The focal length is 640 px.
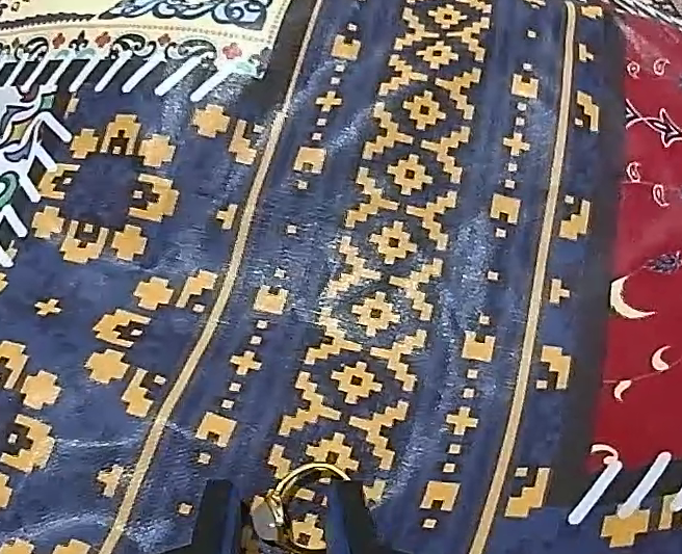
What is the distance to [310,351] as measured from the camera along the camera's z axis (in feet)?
0.47

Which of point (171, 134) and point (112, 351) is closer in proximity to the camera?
point (112, 351)

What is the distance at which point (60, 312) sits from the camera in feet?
0.47

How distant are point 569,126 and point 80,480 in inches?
5.75

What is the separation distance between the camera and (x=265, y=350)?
0.465ft

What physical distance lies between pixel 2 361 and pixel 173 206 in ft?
0.19

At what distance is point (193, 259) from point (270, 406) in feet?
0.15

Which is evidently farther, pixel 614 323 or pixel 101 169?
pixel 101 169

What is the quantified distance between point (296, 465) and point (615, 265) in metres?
0.09

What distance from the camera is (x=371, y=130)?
0.526ft

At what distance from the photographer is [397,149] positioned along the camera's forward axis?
6.29 inches

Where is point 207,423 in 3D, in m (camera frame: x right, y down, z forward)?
(-0.028, 0.030, 0.129)

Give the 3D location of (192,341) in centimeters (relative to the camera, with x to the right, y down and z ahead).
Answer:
(-3.3, 1.4, 14.2)

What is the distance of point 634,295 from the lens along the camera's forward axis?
13.9 cm

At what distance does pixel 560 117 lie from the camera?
16.1 centimetres

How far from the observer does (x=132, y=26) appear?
0.560 ft

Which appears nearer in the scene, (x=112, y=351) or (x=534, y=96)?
(x=112, y=351)

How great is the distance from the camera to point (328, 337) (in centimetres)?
14.4

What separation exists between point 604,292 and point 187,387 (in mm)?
98

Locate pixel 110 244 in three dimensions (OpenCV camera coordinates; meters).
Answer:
(-0.058, -0.009, 0.157)

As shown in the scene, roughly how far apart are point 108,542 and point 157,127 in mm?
105
